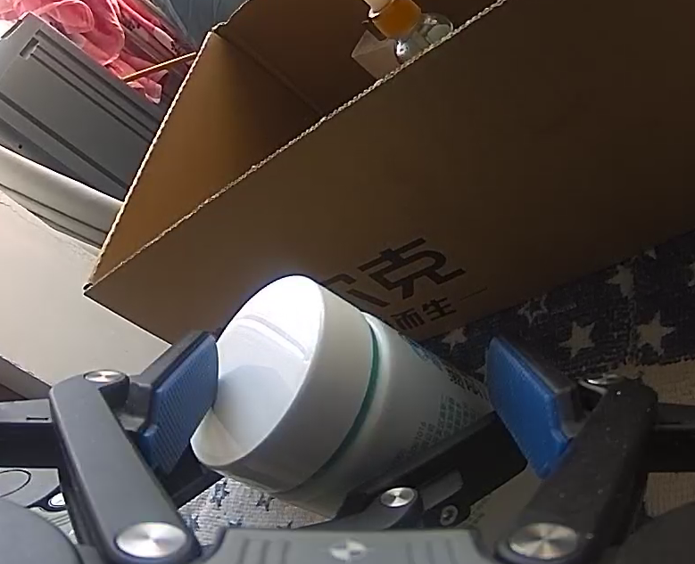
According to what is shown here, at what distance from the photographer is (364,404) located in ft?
0.45

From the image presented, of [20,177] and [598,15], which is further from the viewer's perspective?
[20,177]

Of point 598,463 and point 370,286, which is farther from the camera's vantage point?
point 370,286

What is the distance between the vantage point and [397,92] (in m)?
0.18

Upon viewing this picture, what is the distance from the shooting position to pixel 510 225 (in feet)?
0.72

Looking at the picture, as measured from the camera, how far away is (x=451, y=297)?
0.855ft

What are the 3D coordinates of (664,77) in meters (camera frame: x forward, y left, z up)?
(0.160, -0.086, 0.053)

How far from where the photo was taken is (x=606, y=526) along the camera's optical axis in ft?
0.21

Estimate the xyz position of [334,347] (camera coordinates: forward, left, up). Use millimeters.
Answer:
(135, 3, -13)

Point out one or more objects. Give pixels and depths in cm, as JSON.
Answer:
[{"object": "bottle", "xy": [313, 385], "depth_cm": 13.2}]

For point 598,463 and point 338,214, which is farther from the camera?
point 338,214

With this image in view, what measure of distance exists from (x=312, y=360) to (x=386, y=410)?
0.02 m

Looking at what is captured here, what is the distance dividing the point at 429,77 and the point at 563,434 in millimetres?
109

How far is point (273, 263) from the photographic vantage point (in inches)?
10.09

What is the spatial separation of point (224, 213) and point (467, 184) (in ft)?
0.28

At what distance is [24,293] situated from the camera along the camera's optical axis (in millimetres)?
1145

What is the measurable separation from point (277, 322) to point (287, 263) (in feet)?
0.37

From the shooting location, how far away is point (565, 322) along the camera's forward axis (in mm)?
238
